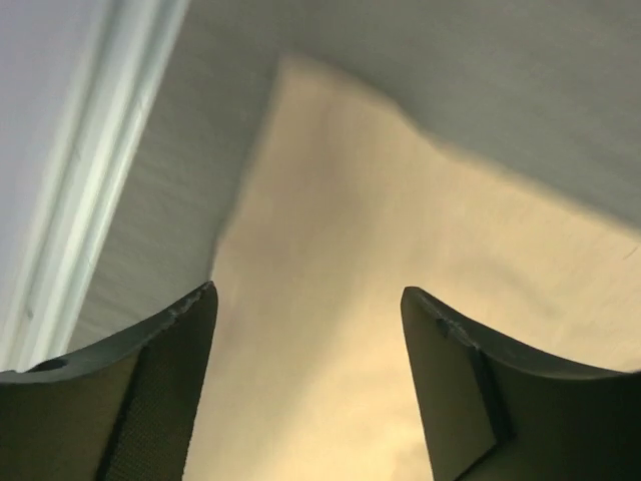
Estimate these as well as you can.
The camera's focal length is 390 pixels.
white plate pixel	no white plate visible
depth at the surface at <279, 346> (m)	0.236
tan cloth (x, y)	<331, 261>
